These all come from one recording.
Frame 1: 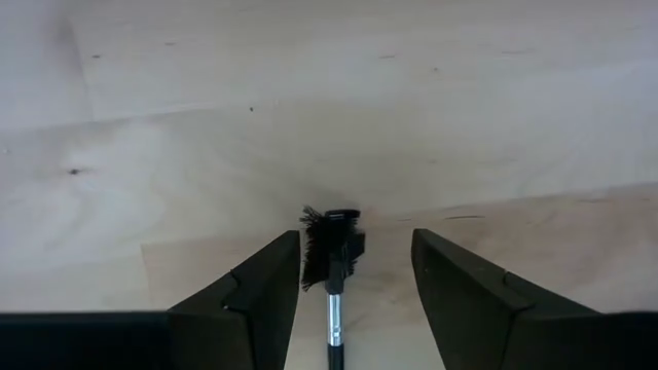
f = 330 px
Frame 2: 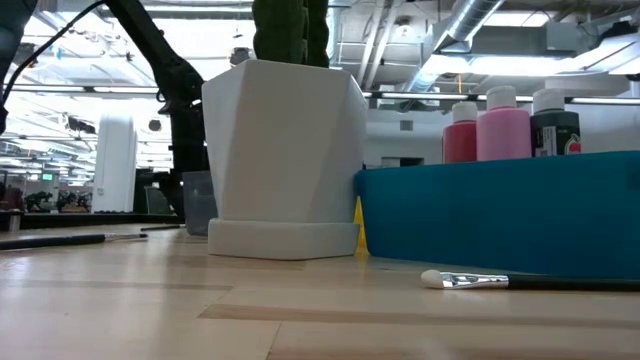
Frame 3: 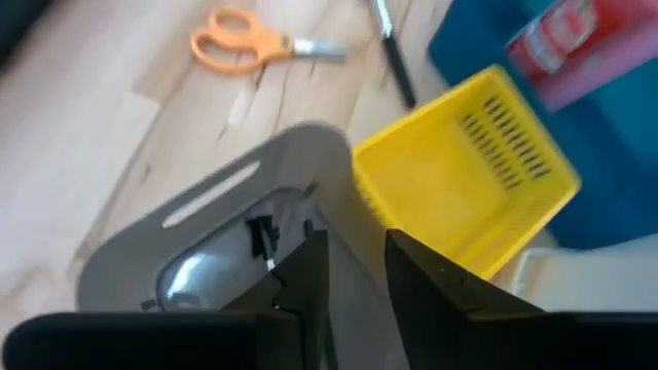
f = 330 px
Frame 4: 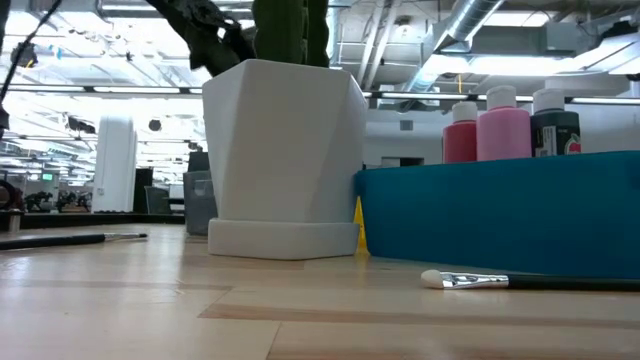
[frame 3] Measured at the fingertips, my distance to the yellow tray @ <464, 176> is 211 millimetres.
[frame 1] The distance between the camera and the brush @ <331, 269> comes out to 116 millimetres.
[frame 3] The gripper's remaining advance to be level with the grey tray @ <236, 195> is 89 millimetres.
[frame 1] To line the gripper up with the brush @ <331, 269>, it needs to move 10 millimetres to the left.
